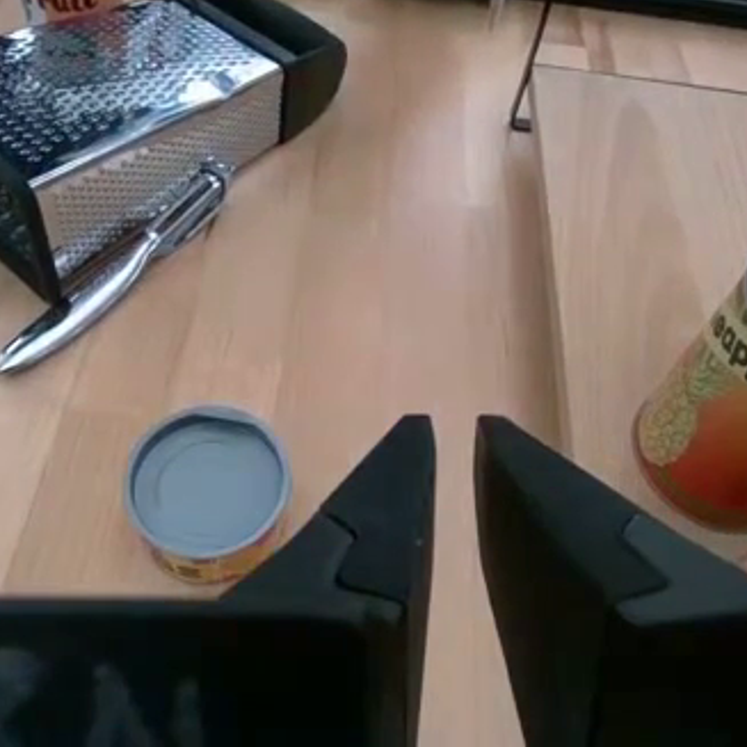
Query: Cutting the print down the middle and keeping only the left piece, would you still have most of the metal grater?
Result: Yes.
Query: Suppose a fan blew on the metal grater from the side that faces away from the centre of the picture. Which way would it get pushed, left or right?
Result: Right.
